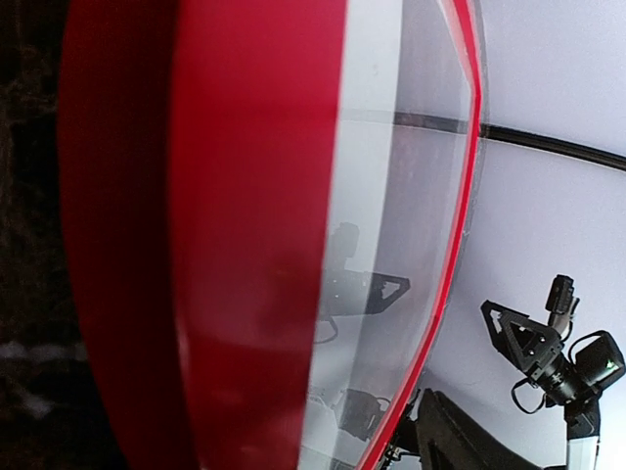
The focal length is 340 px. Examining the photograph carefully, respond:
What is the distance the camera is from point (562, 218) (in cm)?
69.6

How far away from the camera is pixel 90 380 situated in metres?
0.061

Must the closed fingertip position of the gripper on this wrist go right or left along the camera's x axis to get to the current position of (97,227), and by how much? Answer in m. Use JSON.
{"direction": "left", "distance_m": 0.039}

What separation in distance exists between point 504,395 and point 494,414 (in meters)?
0.057

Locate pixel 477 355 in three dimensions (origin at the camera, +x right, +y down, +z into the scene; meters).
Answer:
(0.437, 0.301, 0.732)

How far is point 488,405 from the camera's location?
2.259 feet

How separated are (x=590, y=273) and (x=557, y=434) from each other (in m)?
0.431

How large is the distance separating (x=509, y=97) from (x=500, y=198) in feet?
0.880

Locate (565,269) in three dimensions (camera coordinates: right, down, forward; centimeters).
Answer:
(66.2, 8.5, 66.8)

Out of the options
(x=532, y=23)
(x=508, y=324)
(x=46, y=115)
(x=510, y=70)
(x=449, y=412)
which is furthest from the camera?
(x=510, y=70)

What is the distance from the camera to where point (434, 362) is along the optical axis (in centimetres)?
77.7

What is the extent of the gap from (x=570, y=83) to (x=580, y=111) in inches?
3.81

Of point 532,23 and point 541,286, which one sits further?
point 541,286

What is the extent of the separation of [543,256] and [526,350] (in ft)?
1.655

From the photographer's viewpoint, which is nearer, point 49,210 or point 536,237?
point 49,210

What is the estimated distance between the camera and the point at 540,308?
26.80 inches

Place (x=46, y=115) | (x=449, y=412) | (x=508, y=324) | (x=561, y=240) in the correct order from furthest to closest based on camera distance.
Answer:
(x=561, y=240) > (x=508, y=324) > (x=449, y=412) > (x=46, y=115)

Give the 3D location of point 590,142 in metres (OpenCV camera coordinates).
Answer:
(0.756, -0.248, 0.638)

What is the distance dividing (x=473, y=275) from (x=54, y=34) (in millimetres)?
892

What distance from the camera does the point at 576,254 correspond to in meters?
0.660

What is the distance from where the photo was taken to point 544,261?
700 mm

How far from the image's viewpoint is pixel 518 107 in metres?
0.678

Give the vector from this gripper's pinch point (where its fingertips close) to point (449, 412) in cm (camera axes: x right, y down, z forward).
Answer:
(3.7, -0.6, -1.6)

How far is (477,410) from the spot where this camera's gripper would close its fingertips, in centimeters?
84.5

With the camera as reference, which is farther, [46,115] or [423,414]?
[423,414]

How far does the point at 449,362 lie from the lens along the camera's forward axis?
2.494 feet

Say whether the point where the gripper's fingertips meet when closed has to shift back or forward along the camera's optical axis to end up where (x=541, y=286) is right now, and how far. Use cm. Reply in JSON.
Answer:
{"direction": "forward", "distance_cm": 59.9}
